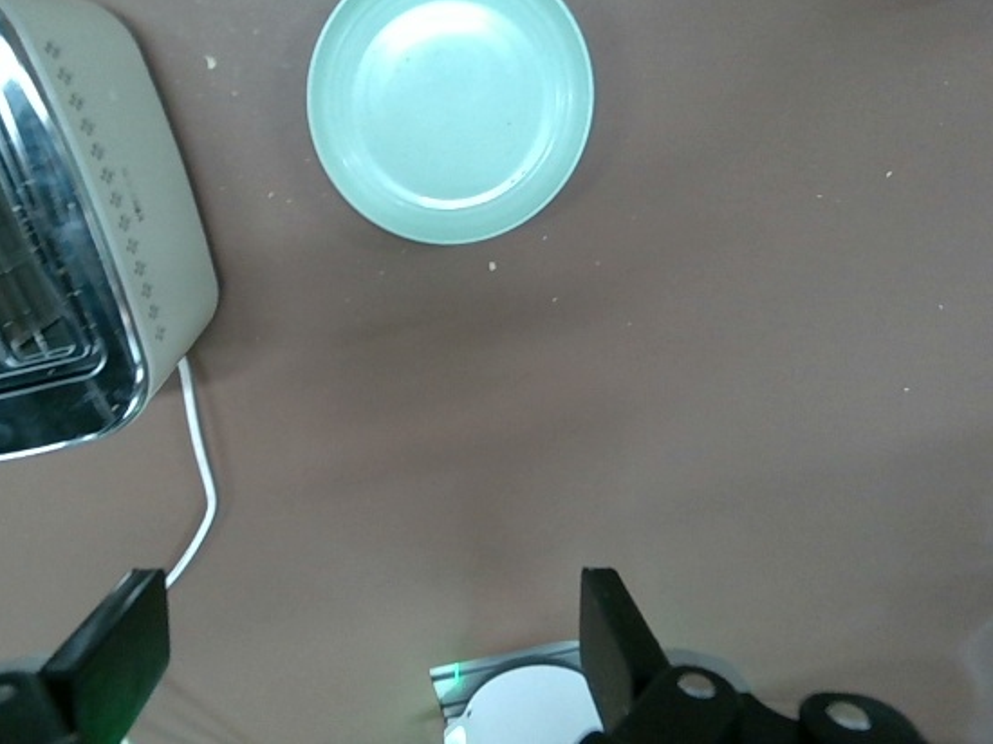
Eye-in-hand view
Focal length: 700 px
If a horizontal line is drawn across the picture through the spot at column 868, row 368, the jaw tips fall below it.
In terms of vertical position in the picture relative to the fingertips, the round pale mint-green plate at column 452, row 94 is further up.
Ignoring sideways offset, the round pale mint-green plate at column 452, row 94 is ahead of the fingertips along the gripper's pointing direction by 35.4cm.
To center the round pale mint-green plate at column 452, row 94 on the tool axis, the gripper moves 3.2cm right and 19.2cm up.
